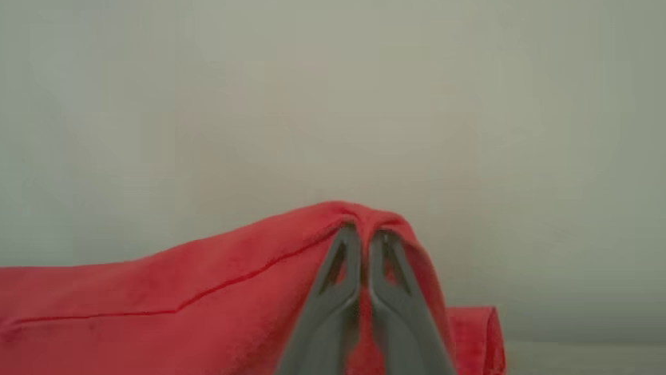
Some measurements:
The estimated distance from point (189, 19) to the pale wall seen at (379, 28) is 12.6 centimetres.
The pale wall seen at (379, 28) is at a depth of 23.1 centimetres.
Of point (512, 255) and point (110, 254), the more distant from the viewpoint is point (110, 254).
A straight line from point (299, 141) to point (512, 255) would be 19.0 centimetres long.
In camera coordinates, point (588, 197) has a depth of 25.2 centimetres.
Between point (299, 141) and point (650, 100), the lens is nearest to point (650, 100).
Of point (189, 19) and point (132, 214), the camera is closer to point (189, 19).
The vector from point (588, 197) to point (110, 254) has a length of 47.0 centimetres.
